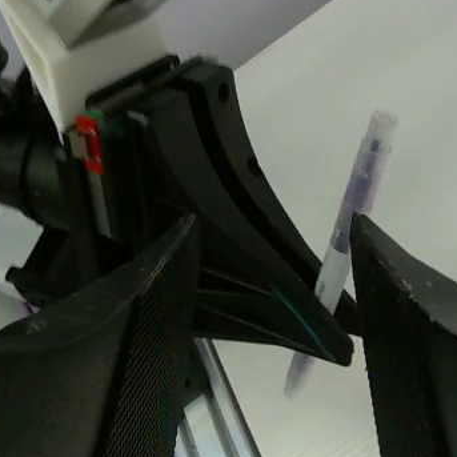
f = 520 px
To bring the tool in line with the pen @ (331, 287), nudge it right.
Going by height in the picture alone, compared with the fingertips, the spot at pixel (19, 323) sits lower.
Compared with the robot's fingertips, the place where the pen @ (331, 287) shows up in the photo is lower.
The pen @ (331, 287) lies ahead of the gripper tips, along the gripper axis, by 0.3 in.
